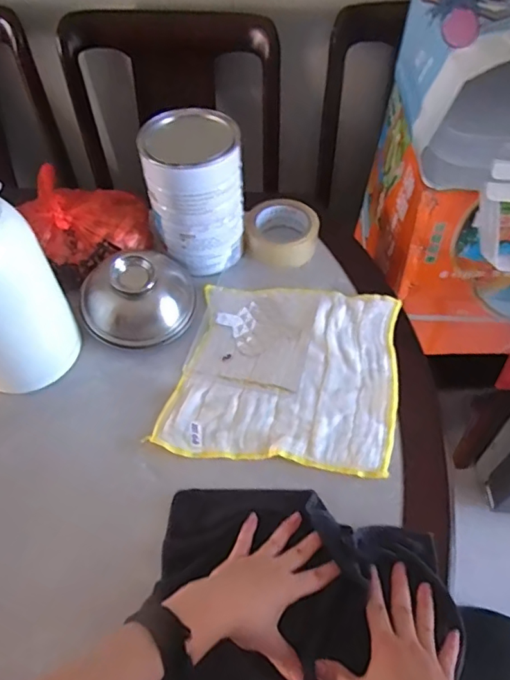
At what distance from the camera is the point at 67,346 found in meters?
0.636

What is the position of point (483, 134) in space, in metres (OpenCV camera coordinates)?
(0.276, -0.248, 0.620)

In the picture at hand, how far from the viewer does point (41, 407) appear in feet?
2.056

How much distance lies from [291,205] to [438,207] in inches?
8.24

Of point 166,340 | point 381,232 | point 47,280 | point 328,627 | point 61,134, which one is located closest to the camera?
point 328,627

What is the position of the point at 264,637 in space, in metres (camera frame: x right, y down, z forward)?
(0.008, 0.251, 0.435)

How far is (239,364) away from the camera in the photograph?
65.0 cm

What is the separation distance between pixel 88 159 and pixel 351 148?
0.565 metres

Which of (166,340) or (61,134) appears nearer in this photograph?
(166,340)

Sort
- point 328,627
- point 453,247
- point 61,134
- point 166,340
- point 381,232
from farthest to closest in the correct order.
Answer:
point 61,134
point 381,232
point 453,247
point 166,340
point 328,627

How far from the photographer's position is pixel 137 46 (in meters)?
0.987

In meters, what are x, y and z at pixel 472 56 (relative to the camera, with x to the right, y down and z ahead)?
(0.249, -0.325, 0.590)

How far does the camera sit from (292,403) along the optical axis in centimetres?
61.2

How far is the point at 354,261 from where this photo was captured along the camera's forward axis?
4.023 feet

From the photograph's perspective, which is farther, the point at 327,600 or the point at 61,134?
the point at 61,134

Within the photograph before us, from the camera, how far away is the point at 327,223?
1207mm

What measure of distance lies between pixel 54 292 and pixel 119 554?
11.58 inches

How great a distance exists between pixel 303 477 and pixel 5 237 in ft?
1.285

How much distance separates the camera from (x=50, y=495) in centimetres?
56.7

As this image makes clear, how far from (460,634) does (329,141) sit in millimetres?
924

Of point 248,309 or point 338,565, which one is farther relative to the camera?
point 248,309

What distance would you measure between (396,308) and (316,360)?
139 millimetres

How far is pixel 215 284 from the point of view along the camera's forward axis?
2.412ft
